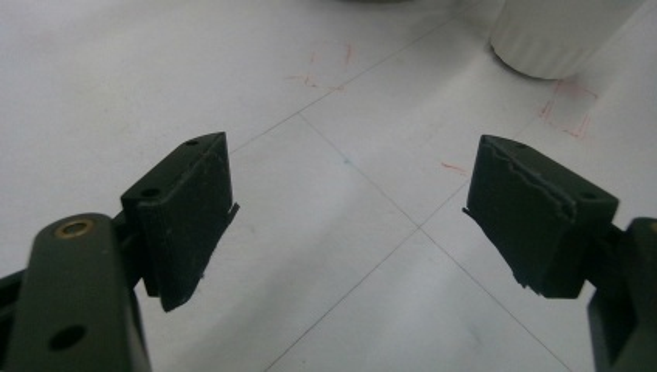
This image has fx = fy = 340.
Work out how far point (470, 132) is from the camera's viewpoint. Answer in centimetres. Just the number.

19.5

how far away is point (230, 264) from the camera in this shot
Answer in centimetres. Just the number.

14.8

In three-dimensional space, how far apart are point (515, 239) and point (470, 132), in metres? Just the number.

0.128

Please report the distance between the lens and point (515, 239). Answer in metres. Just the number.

0.080

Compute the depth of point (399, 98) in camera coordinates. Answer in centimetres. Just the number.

20.5

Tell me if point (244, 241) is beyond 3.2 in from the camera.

yes

